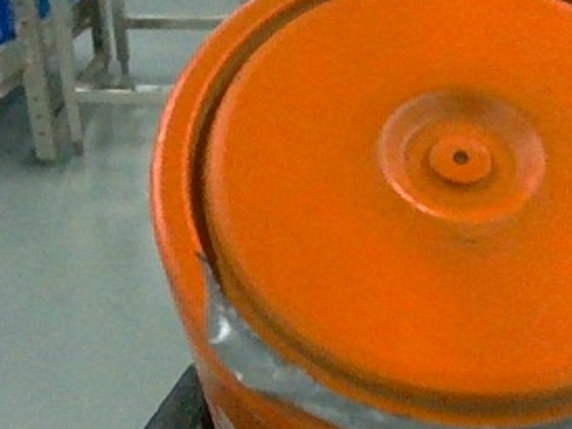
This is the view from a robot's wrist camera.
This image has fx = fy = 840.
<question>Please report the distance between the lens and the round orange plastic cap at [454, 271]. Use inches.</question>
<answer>about 2.5 inches</answer>
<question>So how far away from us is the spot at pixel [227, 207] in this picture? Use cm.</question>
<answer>about 6.4 centimetres</answer>
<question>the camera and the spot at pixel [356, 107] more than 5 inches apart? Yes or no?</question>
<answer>no</answer>
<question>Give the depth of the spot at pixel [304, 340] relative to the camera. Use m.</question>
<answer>about 0.061 metres</answer>
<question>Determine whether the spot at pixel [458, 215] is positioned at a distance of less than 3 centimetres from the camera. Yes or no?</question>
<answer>no</answer>
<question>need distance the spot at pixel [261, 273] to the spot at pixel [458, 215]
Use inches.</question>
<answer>about 0.6 inches</answer>
